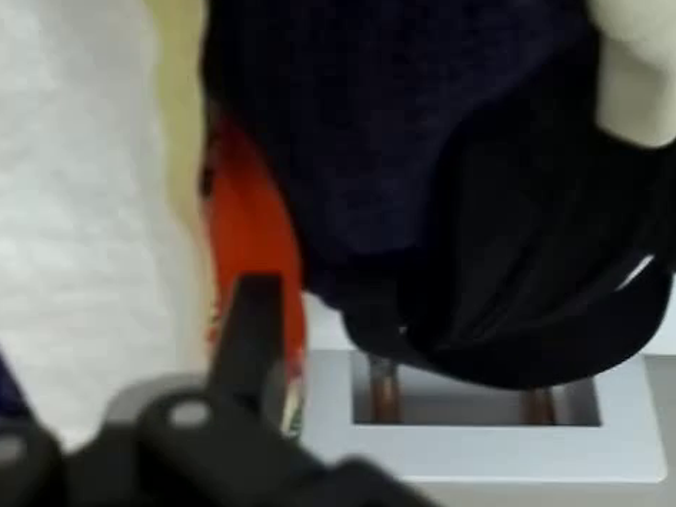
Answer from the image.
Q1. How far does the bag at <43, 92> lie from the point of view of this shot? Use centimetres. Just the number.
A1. 31.3

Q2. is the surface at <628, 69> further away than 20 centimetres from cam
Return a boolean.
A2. True

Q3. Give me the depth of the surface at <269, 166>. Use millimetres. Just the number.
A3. 362

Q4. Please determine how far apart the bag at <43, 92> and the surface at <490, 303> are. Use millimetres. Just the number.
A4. 212

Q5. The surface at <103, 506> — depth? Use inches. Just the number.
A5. 4.4

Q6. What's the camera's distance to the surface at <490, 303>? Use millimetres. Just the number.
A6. 443

